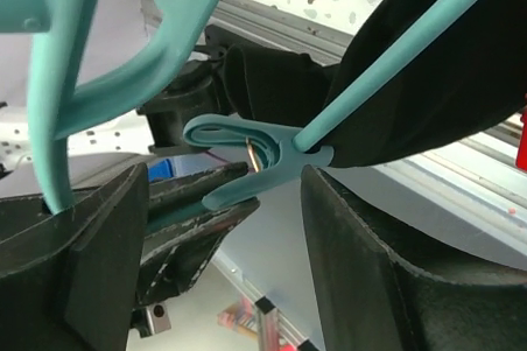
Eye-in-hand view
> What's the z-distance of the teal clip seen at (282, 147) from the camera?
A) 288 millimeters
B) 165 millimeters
B)
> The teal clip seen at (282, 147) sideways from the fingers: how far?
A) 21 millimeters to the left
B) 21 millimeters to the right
B)
